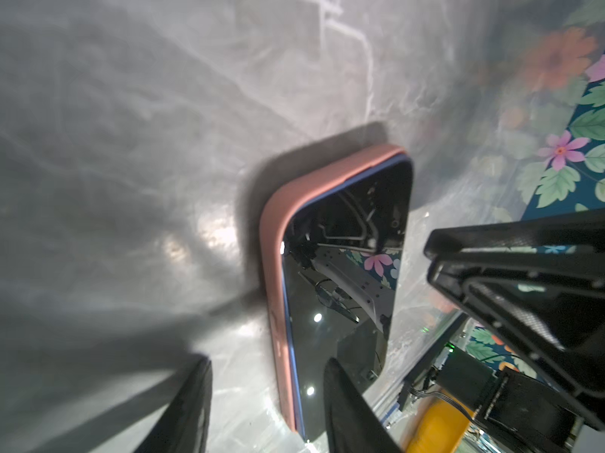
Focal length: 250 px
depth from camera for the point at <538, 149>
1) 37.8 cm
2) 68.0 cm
1)
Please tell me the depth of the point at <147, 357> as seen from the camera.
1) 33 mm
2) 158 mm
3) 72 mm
3)
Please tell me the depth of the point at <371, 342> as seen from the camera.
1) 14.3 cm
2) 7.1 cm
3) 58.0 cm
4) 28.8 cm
1)
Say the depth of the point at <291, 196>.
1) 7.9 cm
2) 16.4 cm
1)
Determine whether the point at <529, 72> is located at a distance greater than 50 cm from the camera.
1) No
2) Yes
1)
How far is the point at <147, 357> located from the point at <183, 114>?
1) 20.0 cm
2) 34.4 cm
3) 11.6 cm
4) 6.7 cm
4)
